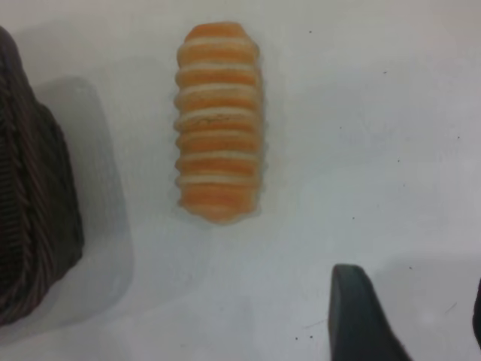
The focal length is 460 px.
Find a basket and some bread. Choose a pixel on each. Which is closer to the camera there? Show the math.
Basket: at (40, 222), depth ≈ 26.2 cm
Bread: at (218, 78), depth ≈ 31.9 cm
Depths: 26.2 < 31.9
Closer: basket
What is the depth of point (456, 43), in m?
0.321
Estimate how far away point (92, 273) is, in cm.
35.1
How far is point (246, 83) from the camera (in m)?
0.321
